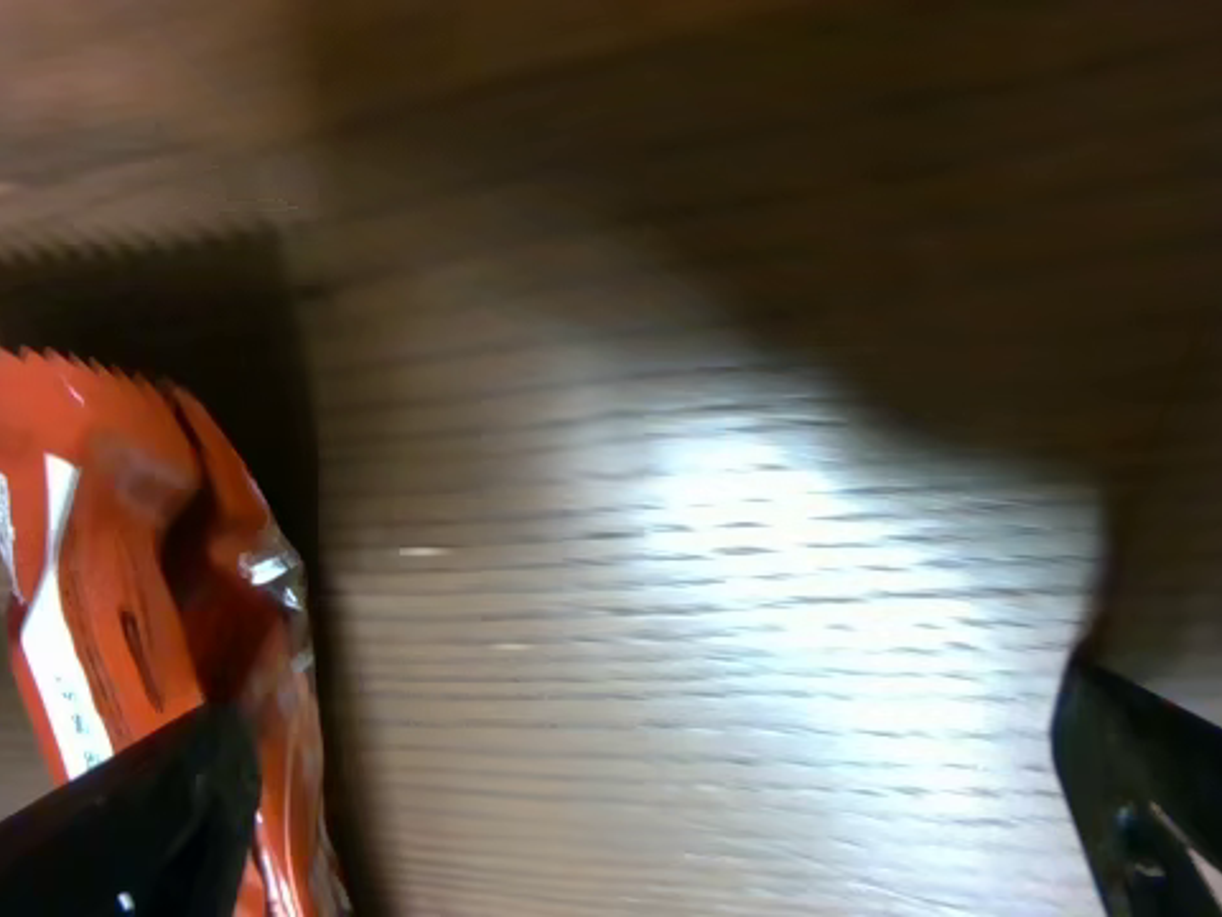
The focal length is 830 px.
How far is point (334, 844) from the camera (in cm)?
14.3
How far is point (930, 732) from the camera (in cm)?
10.2
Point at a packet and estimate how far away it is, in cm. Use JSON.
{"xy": [161, 625], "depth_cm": 9.8}
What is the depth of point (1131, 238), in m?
0.07
